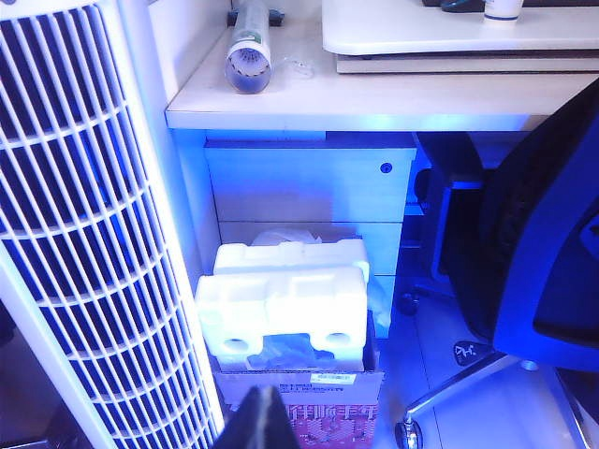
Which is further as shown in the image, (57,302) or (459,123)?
(459,123)

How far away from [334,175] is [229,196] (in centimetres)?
23.5

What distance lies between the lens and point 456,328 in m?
1.290

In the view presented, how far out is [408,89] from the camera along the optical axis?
2.280 ft

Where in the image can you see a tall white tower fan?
(85, 235)

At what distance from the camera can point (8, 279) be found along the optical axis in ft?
1.179

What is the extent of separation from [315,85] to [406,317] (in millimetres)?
850

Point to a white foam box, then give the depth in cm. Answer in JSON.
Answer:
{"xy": [285, 303], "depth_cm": 73.3}

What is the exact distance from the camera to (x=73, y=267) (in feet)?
1.275

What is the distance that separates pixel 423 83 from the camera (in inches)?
28.07

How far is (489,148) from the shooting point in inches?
29.50

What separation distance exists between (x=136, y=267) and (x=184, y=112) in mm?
304

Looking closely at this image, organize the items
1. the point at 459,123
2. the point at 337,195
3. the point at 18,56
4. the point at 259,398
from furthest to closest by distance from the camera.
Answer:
the point at 337,195 > the point at 459,123 > the point at 18,56 > the point at 259,398

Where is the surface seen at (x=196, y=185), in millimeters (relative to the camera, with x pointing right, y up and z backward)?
(-209, 75, -798)

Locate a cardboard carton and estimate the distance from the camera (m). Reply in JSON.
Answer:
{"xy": [309, 412], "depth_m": 0.885}

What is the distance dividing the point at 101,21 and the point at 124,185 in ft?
0.442

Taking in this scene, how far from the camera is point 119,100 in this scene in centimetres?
36.5

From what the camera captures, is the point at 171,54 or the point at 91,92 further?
the point at 171,54

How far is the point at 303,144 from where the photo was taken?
866 millimetres

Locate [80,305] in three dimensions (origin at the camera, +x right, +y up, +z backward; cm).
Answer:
(-21.4, -7.5, -40.3)
